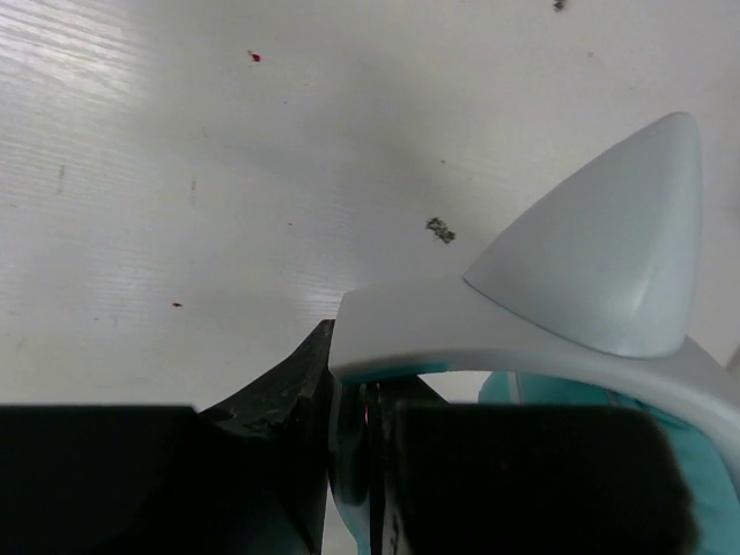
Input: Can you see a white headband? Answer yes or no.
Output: Yes.
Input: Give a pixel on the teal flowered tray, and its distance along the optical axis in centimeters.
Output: I don't see a teal flowered tray.
